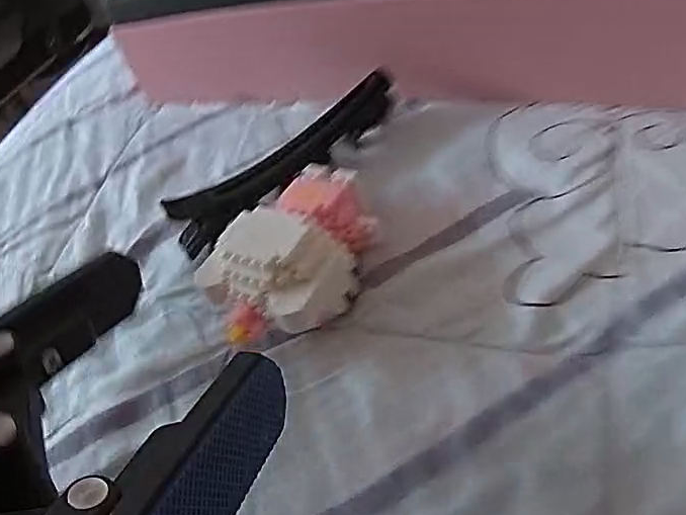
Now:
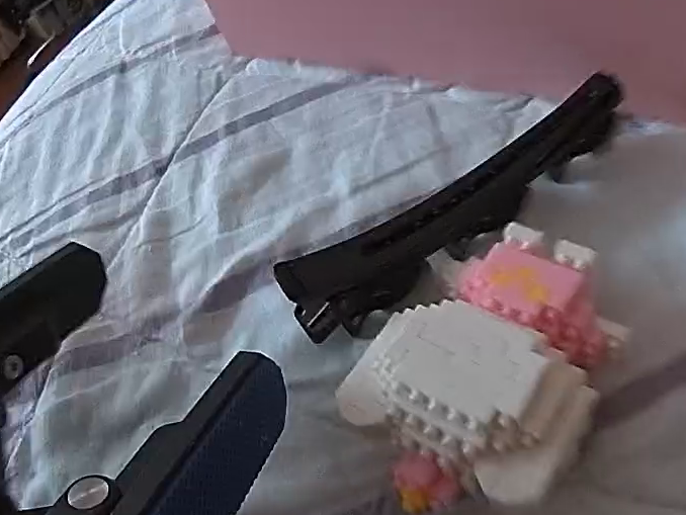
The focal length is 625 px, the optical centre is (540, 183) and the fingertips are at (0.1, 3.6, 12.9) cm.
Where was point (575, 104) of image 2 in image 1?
[358, 90]
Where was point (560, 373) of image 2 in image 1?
[319, 237]
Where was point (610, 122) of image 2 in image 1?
[389, 103]
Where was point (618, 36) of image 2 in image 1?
[388, 42]
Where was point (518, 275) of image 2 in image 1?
[306, 191]
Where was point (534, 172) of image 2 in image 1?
[331, 139]
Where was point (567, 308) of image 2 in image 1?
[334, 205]
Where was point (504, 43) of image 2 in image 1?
[325, 64]
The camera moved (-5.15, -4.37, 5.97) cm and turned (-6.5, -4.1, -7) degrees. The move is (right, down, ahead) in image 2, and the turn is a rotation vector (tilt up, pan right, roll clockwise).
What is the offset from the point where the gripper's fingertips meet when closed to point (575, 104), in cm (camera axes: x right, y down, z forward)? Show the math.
Same point in image 1: (358, 90)
Lens distortion: small
Corrected for the turn = (358, 90) rotated by (6.5, 4.1, 7) degrees = (419, -1)
Parallax in x = 419 − 575 = -156 px
Pixels from centre = 419 − 540 = -121 px
Depth = (focal length × move right − pixels from centre × move ahead) ÷ parallax = (625 × (-5.15) − (-121) × 5.97) ÷ (-156) = (-3218.75 − (-722.37)) ÷ (-156) = -2496.38 ÷ (-156) = 16.0 cm
Right of the camera = (x − centre x) × depth ÷ focal length = (575 − 540) × 16.0 ÷ 625 = 0.9 cm
Down from the camera = (y − centre y) × depth ÷ focal length = (104 − 183) × 16.0 ÷ 625 = -2.0 cm
Offset = (right, down, depth) − fingertips = (0.9, -2.0, 16.0) − (0.1, 3.6, 12.9) = (0.8, -5.6, 3.1) cm
Between the fingers? no
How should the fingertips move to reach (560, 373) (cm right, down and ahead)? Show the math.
Same point in image 1: (319, 237)
Lens distortion: small
Corrected for the turn = (319, 237) rotated by (6.5, 4.1, 7) degrees = (368, 142)
Parallax in y = 142 − 373 = -231 px
Pixels from centre = 142 − 183 = -41 px
Depth = (focal length × move down − pixels from centre × move ahead) ÷ parallax = (625 × (-4.37) − (-41) × 5.97) ÷ (-231) = (-2731.25 − (-244.77)) ÷ (-231) = -2486.48 ÷ (-231) = 10.8 cm
Right of the camera ≈ 0.3 cm
Down from the camera ≈ 3.4 cm
Offset = (right, down, depth) − fingertips = (0.3, 3.4, 10.8) − (0.1, 3.6, 12.9) = (0.2, -0.2, -2.1) cm
Between the fingers? yes
